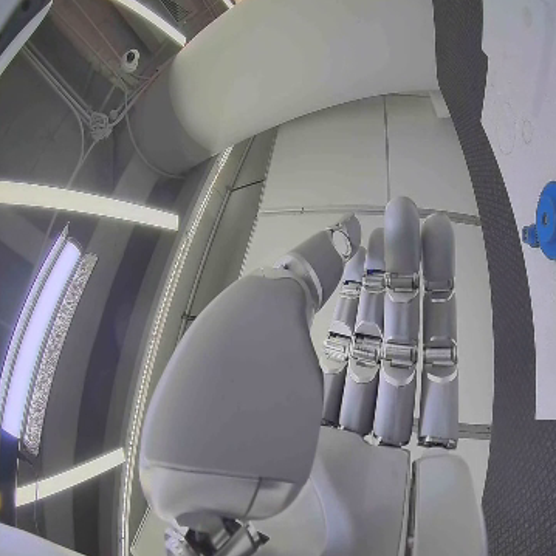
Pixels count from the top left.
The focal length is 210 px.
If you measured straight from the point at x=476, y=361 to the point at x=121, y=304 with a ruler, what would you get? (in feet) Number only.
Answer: 7.6
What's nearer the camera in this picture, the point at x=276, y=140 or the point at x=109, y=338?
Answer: point at x=109, y=338
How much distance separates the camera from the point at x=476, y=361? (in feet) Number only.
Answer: 2.1
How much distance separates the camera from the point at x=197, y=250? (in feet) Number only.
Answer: 5.8
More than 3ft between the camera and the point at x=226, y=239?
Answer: yes
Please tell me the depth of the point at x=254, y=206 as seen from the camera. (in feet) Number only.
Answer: 5.5
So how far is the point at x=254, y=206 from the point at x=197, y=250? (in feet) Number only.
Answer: 1.9
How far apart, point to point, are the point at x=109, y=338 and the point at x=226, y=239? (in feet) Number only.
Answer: 3.9
